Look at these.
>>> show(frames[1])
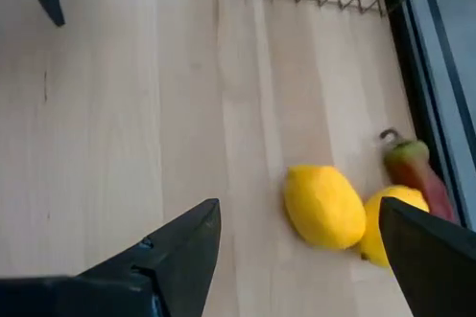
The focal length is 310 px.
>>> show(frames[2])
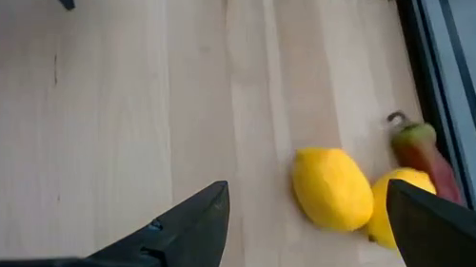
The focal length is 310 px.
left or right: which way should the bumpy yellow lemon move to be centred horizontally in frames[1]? left
